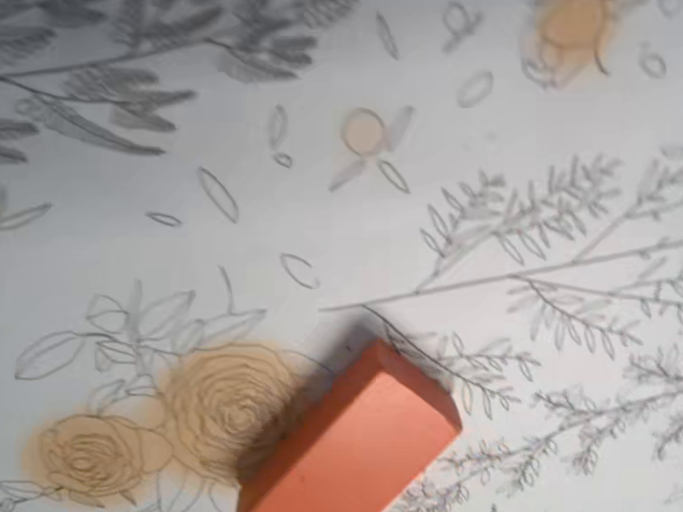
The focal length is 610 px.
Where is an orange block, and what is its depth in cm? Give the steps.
Position in the image: (376, 430)
Opposite edges: (303, 421), (388, 505)
Apparent span = √((388 - 303)² + (505 - 421)²) = 120 px
Physical span ≈ 3.2 cm
Distance = focal length × physical span / apparent span = 610 × 3.2 / 120 = 16.3 cm
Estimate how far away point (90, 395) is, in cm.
15.7
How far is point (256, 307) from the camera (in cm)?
15.1
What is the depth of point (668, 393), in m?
0.175
